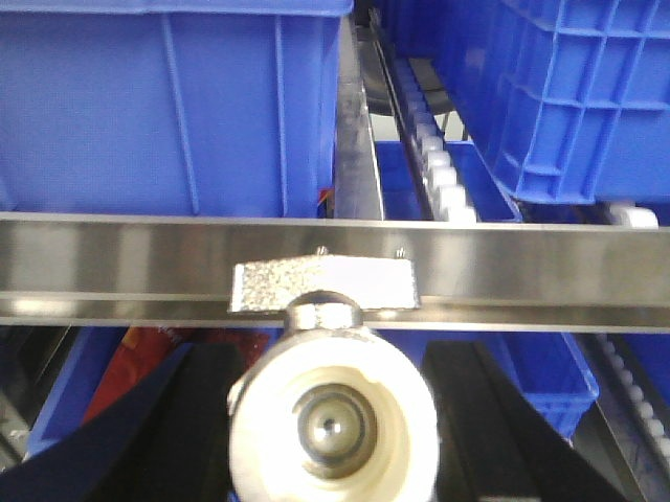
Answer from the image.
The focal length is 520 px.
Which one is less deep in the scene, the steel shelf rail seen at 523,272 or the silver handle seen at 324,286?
The silver handle.

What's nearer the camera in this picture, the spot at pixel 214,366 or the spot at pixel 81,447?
The spot at pixel 81,447, I think.

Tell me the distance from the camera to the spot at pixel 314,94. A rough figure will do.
0.34 metres from the camera.

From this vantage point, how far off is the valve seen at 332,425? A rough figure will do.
About 0.10 metres.

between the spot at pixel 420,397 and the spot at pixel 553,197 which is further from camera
The spot at pixel 553,197, by depth.

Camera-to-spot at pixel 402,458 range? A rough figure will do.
Depth: 0.09 metres.

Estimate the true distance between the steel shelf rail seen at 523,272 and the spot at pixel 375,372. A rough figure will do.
About 0.30 metres.

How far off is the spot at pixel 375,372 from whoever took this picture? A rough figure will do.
I'd say 0.10 metres.

